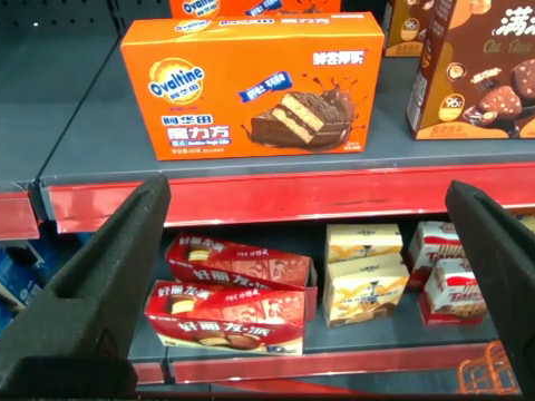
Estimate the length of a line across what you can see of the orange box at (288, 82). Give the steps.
Physical size ≈ 17.0 cm
Edges: (133, 90), (377, 79)
Apparent size = √((377 - 133)² + (90 - 79)²) = 244 px
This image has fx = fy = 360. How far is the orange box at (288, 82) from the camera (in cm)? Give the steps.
Depth = focal length × physical size / apparent size = 360 × 17.0 / 244 = 25.1 cm
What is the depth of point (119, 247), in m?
0.088
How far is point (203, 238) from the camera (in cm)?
62.5
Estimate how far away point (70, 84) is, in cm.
39.3
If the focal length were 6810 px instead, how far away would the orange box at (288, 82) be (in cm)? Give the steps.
Depth = focal length × physical size / apparent size = 6810 × 17.0 / 244 = 474.5 cm
